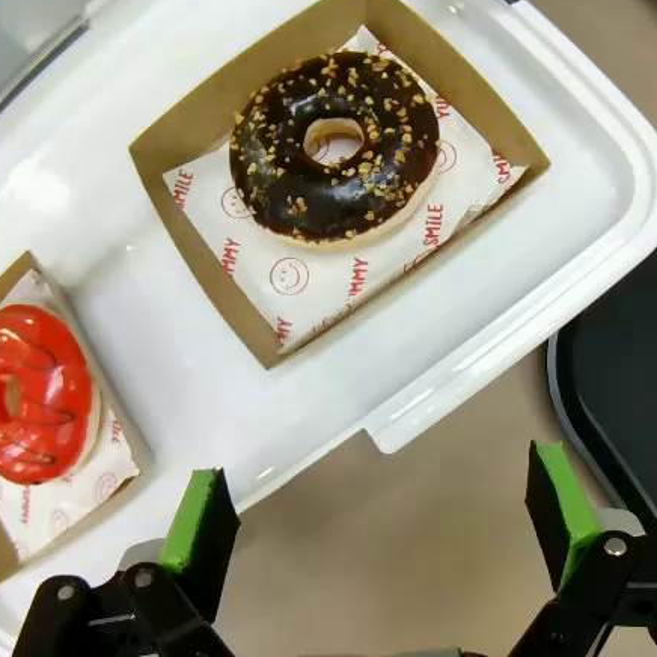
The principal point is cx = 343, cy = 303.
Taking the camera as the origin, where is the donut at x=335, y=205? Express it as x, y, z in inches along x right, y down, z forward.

(-0.1, -1.5, 8.5)

